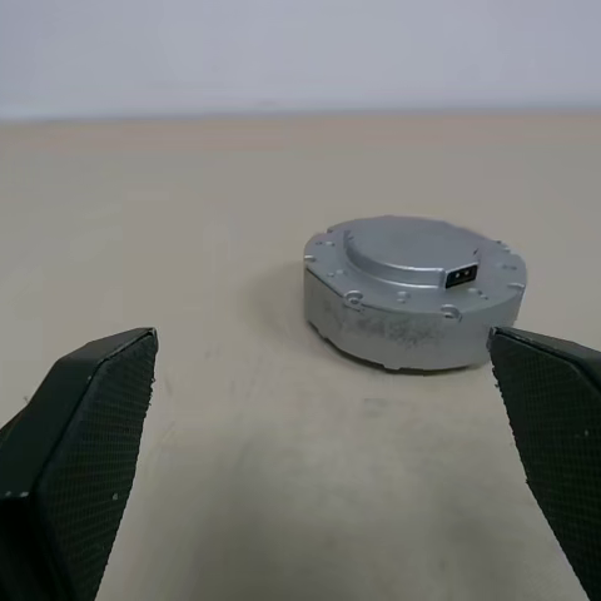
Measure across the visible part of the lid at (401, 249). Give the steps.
True size ≈ 5.2 cm
Opposite edges: (344, 241), (476, 260)
Apparent size = √((476 − 344)² + (260 − 241)²) = 133 px
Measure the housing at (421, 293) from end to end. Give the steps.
True size ≈ 8.4 cm
Opposite edges: (303, 289), (522, 298)
Apparent size = √((522 − 303)² + (298 − 289)²) = 219 px
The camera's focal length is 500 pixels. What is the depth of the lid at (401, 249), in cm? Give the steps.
Depth = focal length × true size ÷ apparent size = 500 × 5.2 ÷ 133 = 19.5 cm
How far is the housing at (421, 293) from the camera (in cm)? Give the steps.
Depth = focal length × true size ÷ apparent size = 500 × 8.4 ÷ 219 = 19.2 cm
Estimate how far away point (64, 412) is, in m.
0.07
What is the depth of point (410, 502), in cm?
14.0
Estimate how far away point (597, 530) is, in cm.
6.9
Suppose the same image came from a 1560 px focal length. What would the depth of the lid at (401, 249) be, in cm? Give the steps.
Depth = focal length × true size ÷ apparent size = 1560 × 5.2 ÷ 133 = 61.0 cm
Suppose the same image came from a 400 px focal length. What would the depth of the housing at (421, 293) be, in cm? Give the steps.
Depth = focal length × true size ÷ apparent size = 400 × 8.4 ÷ 219 = 15.3 cm
